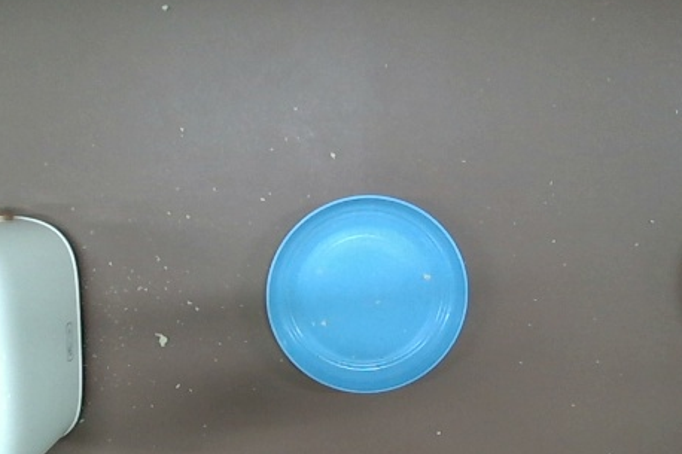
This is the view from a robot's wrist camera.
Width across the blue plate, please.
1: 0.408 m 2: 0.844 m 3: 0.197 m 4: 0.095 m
3
